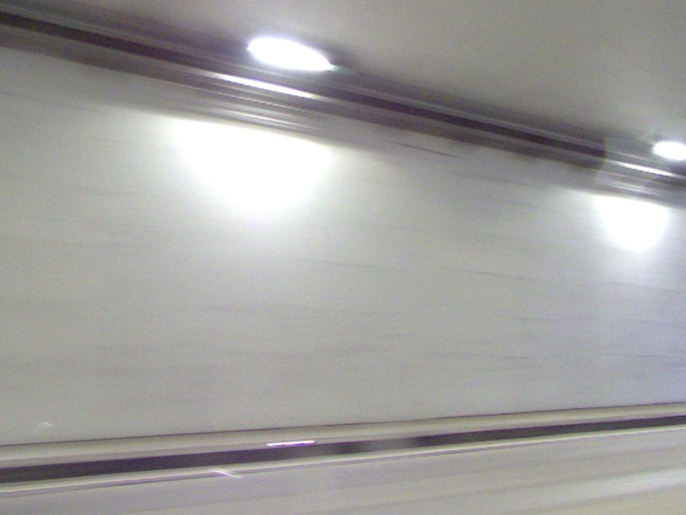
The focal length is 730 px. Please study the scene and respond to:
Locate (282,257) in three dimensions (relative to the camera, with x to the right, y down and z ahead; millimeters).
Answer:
(-858, 11, 10110)

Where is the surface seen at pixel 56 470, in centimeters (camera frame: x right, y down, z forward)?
(-292, 207, 698)

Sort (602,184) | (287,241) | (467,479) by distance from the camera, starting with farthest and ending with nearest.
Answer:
(602,184) → (287,241) → (467,479)

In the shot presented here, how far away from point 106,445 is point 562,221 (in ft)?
30.1

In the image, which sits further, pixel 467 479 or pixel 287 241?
pixel 287 241

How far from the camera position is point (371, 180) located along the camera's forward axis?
11162 millimetres

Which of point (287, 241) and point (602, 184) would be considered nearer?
point (287, 241)

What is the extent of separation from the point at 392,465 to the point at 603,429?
493cm

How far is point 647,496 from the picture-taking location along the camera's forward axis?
7.04 meters

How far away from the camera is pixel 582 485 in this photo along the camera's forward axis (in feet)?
24.6

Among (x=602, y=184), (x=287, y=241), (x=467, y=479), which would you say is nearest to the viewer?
(x=467, y=479)

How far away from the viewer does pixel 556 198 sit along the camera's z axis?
1387 cm

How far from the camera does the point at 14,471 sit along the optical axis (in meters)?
6.78

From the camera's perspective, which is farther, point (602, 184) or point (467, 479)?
point (602, 184)

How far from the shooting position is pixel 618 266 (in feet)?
48.7

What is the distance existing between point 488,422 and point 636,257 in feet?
18.5

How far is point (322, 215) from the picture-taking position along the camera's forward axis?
10.6m

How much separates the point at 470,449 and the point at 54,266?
5.76m

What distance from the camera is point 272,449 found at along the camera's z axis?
8.79 m

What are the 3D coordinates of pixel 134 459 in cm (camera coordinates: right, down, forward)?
(-233, 214, 774)

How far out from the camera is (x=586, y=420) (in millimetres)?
11958

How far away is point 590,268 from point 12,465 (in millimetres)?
10859

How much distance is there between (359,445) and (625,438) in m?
4.45
